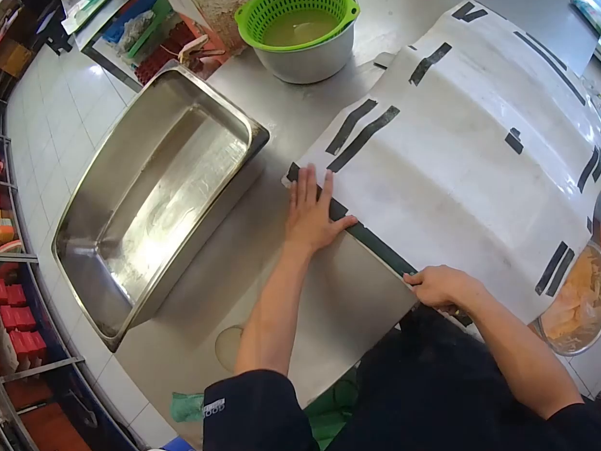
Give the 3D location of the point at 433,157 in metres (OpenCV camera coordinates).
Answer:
(0.249, -0.131, 0.514)

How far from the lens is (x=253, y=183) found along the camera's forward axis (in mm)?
581

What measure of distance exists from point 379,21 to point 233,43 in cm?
36.2

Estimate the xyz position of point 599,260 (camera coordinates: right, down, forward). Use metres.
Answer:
(0.964, 0.110, 0.593)

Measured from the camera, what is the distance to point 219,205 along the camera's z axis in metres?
0.567

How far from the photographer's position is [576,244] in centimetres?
42.3

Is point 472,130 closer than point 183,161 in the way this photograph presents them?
Yes

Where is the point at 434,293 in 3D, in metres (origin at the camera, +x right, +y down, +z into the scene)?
(0.196, 0.101, 0.400)

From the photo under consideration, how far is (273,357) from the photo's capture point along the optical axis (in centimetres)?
34.5

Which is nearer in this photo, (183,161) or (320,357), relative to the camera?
(320,357)

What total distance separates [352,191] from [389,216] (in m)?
0.086

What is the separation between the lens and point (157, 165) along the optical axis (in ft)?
2.145

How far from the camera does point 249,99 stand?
63.3cm

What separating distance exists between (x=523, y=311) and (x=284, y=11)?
826 mm

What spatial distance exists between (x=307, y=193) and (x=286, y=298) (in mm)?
214

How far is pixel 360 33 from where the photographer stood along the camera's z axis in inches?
23.57

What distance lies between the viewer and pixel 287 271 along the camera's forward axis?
44.6 cm

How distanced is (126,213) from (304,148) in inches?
18.53

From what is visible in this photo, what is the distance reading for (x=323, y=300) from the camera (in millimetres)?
568

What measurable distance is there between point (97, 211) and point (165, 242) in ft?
0.734
